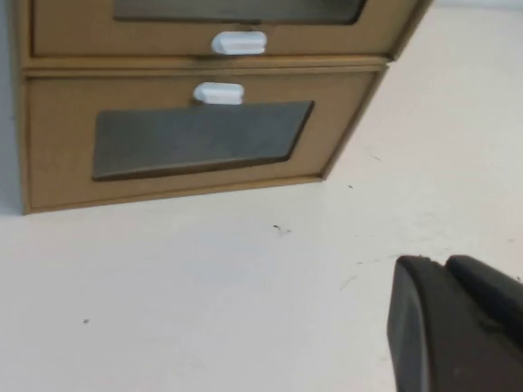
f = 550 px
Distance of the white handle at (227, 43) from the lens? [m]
0.325

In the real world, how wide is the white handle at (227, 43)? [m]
0.013

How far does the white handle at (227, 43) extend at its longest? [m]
0.033

